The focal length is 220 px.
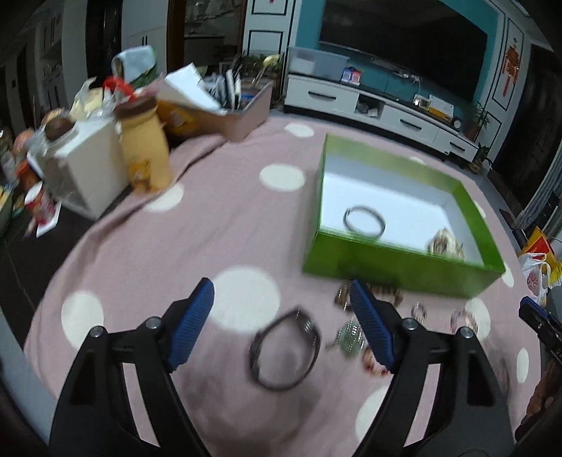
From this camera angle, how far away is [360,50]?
136.1 cm

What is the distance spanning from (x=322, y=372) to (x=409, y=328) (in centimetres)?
12.9

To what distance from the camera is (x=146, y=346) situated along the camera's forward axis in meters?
0.055

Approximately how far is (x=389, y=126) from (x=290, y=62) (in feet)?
3.318

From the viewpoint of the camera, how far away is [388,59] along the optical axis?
1.350 meters

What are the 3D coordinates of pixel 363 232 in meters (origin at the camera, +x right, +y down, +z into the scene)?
(0.111, 0.013, 0.275)

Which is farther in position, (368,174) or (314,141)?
(314,141)

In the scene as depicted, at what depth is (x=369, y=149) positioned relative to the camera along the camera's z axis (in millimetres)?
309

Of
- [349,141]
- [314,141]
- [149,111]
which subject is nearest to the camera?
[149,111]

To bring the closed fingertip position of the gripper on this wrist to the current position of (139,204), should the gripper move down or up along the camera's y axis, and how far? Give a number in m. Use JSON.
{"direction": "up", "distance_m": 0.059}

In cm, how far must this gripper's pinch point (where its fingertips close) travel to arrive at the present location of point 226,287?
9.6

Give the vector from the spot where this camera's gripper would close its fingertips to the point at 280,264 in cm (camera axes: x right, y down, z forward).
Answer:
(-0.1, 1.0, 10.1)

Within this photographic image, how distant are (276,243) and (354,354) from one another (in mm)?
150

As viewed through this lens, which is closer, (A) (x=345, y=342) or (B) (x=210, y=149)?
(A) (x=345, y=342)

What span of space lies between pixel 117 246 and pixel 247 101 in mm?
355

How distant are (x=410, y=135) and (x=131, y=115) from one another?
2.080m

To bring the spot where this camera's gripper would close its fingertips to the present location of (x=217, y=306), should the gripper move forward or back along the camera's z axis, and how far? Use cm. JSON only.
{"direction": "forward", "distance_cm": 5.9}

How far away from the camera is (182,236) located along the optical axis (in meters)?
0.238

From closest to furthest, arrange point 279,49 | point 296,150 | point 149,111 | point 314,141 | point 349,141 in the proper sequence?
point 149,111
point 349,141
point 296,150
point 314,141
point 279,49

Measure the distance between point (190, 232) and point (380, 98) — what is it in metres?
1.855

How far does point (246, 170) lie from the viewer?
1.122ft

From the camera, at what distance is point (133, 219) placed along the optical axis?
0.242 m

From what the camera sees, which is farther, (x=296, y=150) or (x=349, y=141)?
(x=296, y=150)

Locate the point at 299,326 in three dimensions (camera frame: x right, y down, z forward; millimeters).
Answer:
(17, 97, 186)

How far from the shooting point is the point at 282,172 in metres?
0.349

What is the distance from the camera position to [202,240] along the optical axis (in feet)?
0.782

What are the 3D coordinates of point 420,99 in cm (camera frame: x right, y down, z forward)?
(136.5, -120.1, 152.4)
